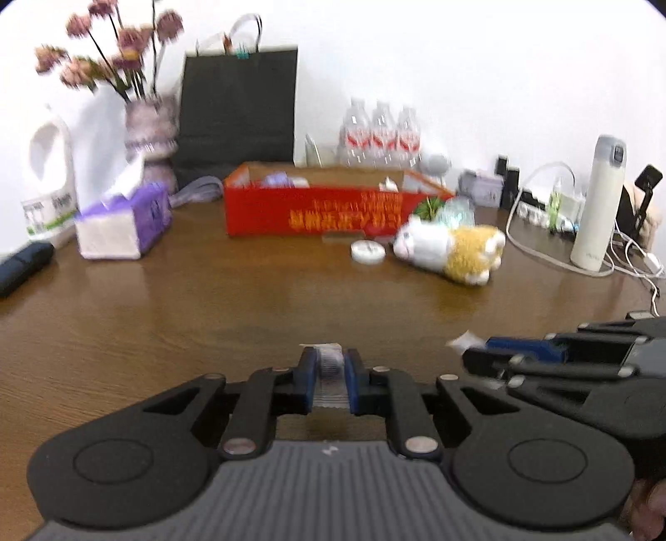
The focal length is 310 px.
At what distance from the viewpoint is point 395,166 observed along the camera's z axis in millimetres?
693

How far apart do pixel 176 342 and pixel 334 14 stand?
767mm

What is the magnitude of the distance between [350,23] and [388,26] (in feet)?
0.309

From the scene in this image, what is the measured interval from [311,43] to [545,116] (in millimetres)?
712

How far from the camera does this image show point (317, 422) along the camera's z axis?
16.6 centimetres

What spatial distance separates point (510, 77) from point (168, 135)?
90.0 centimetres

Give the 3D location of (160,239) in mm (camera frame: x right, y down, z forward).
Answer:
(-244, -57, 390)

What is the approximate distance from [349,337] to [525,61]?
949 millimetres

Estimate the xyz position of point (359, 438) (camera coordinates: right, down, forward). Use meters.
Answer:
(0.015, 0.089, 0.157)

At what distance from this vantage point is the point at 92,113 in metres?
0.565

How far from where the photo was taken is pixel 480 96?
66.2 centimetres

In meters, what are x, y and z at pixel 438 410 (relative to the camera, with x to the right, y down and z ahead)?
(0.033, 0.040, 0.086)

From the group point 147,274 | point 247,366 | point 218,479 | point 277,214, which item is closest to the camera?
point 218,479

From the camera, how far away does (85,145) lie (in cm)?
60.0

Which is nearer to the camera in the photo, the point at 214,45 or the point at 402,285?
the point at 402,285

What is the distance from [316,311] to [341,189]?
7.52 inches

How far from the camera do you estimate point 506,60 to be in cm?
61.0

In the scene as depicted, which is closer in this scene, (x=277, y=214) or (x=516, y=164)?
(x=277, y=214)

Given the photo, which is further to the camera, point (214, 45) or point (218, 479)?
point (214, 45)

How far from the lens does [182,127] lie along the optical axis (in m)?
0.538

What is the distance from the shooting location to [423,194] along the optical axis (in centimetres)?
40.5

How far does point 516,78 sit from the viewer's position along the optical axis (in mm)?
635

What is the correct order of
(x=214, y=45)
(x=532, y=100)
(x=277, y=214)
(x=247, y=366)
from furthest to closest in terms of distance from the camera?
(x=532, y=100) > (x=214, y=45) > (x=277, y=214) > (x=247, y=366)
